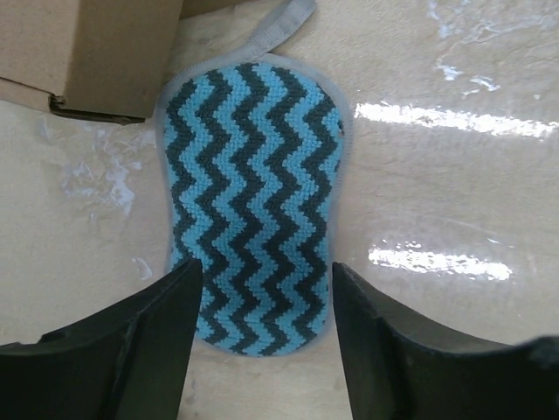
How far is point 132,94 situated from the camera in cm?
11.9

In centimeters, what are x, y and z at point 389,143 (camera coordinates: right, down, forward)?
(5.0, -3.3, 16.3)

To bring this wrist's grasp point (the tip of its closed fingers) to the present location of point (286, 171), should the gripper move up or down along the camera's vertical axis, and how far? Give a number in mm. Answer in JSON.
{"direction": "up", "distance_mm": 43}

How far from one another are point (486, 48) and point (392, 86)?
43 mm

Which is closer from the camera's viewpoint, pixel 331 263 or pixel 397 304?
pixel 397 304

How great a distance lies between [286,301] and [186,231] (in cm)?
5.9

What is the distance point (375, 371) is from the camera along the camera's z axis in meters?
0.08

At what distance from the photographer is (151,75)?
126 millimetres

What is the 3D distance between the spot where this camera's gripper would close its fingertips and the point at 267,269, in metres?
0.01

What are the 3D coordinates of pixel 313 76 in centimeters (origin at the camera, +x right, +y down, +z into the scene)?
(1.3, -6.4, 16.0)

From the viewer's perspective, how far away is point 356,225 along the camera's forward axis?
0.569 feet

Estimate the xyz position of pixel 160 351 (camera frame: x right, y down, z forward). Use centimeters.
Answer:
(-3.5, 3.9, 9.6)

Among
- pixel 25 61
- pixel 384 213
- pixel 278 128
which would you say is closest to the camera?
pixel 25 61

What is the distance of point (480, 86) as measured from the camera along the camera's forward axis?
15.4cm

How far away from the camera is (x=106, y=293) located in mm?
196

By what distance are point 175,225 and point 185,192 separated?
0.75 inches

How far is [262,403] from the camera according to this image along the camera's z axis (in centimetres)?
20.2

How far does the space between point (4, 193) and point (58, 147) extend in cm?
4.4

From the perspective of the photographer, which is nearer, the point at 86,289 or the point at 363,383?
the point at 363,383

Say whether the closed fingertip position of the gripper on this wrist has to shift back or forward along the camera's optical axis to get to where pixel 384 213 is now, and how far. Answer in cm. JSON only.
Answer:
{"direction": "forward", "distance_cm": 2.2}

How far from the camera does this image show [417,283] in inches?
6.95

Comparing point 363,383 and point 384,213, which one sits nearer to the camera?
point 363,383

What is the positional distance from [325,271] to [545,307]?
0.379ft

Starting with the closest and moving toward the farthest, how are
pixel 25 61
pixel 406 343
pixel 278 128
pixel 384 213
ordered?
pixel 406 343
pixel 25 61
pixel 278 128
pixel 384 213

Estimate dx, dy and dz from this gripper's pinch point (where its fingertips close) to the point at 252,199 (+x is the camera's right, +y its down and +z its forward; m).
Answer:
(-0.006, -0.031, 0.007)

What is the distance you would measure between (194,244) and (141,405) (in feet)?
0.28

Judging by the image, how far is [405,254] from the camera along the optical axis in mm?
174
